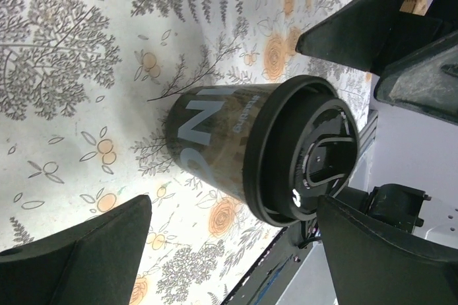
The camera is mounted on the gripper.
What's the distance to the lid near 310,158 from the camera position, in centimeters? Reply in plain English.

The camera sees the lid near 310,158 at a depth of 14.9 cm.

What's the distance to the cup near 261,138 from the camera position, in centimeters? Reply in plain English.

The camera sees the cup near 261,138 at a depth of 14.0 cm.

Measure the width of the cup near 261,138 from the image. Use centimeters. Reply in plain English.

Measured across, the cup near 261,138 comes to 8.2 cm.

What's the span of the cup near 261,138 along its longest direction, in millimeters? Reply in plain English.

The span of the cup near 261,138 along its longest direction is 123 mm.

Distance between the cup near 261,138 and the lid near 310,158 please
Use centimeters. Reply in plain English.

From the cup near 261,138 to the lid near 310,158 it is 2.9 cm.

